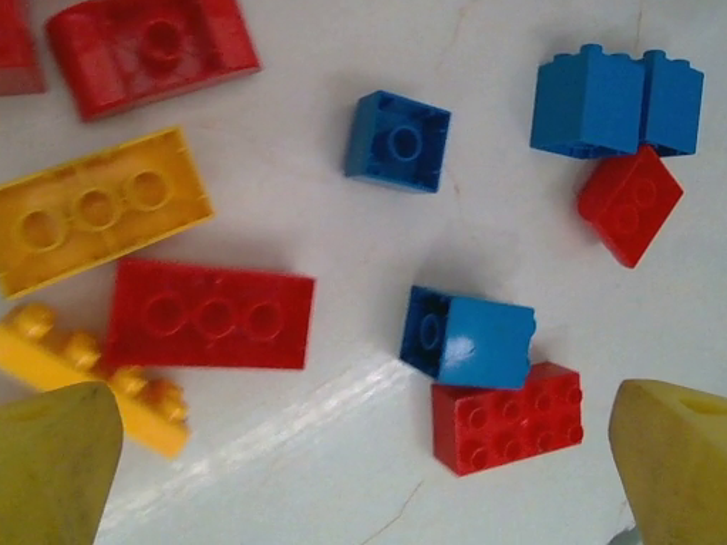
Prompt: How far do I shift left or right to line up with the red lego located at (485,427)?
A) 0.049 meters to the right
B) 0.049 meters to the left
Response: A

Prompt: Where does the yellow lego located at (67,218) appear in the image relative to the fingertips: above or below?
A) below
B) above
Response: B

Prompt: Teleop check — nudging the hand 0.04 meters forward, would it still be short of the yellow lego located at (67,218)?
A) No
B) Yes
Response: B

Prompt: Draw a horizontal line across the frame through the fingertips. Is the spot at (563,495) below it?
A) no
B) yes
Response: B

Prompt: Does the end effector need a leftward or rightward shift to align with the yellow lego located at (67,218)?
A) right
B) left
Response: B

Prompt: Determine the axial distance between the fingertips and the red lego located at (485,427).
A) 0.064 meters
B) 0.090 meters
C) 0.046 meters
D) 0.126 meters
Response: B

